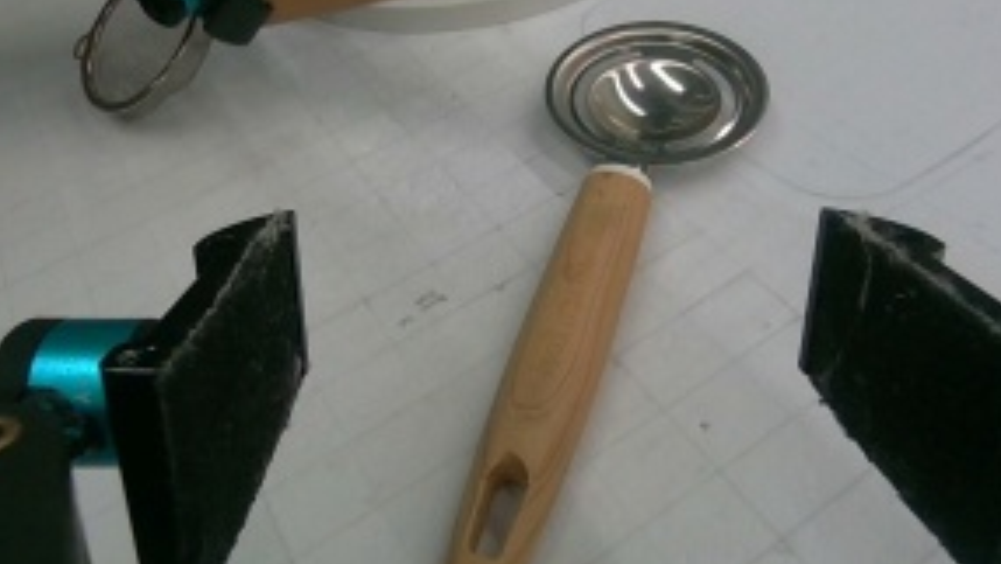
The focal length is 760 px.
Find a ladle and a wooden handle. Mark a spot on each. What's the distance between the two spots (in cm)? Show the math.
Ladle: at (659, 89), depth ~ 25.3 cm
Wooden handle: at (561, 352), depth ~ 18.3 cm
Difference in the image plane ~ 8.7 cm
Depth difference = 25.3 - 18.3 = 7.0 cm
Straight-line distance = sqrt(difference in the image plane**2 + depth difference**2) = sqrt(8.7**2 + 7.0**2) = 11.2 cm
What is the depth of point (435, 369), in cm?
20.4
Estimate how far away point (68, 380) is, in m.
0.073
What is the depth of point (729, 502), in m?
0.171
